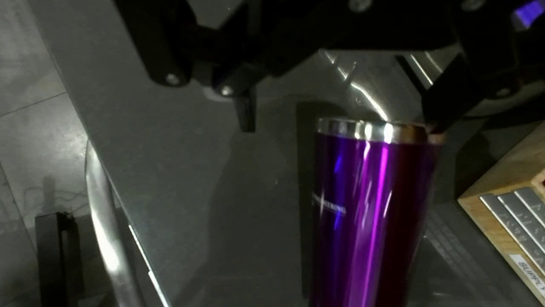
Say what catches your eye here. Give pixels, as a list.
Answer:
- tumbler (366,213)

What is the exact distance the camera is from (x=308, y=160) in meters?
0.225
